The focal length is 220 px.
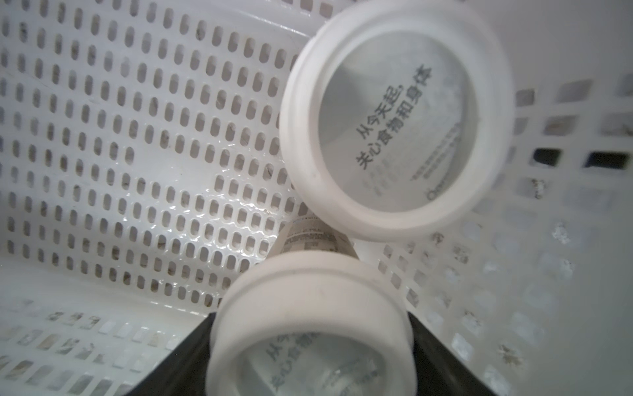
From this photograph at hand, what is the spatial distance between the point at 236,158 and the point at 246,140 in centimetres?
1.3

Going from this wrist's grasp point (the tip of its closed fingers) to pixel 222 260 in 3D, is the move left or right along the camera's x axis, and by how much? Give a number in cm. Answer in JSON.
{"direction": "left", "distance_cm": 6.1}

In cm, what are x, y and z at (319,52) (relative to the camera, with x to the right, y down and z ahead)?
(0.2, -3.5, 5.8)

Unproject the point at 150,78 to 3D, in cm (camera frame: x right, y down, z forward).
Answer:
(-9.6, -6.6, 13.2)

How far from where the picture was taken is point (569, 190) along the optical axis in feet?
0.218

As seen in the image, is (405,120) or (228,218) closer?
(405,120)

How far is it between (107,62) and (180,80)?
43 mm

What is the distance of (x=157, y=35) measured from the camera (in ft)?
0.420

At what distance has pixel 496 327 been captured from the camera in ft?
0.253

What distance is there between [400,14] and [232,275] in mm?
155

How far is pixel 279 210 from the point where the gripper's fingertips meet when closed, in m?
0.070

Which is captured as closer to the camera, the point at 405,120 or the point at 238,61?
the point at 405,120

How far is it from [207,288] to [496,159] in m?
0.170

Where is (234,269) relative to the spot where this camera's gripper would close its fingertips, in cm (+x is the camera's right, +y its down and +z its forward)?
(-5.4, -0.5, 5.8)

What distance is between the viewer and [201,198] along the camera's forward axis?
0.148m

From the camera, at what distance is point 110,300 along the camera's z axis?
0.500ft

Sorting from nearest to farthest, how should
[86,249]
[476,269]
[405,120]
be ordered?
[405,120] → [476,269] → [86,249]

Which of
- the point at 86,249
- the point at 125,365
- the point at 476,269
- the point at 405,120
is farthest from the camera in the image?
the point at 86,249

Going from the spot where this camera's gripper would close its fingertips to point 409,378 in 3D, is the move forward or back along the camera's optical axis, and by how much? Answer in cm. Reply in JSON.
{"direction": "back", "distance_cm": 3.2}

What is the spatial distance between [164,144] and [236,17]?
0.268 ft

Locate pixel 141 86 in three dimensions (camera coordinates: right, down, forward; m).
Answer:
(-0.102, -0.062, 0.133)

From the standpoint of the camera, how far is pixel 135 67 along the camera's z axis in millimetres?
131

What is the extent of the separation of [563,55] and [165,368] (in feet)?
0.504

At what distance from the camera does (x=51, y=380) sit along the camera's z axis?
0.109 meters

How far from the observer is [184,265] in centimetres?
15.2

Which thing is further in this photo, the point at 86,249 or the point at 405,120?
the point at 86,249

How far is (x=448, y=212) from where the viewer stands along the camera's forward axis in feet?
0.205
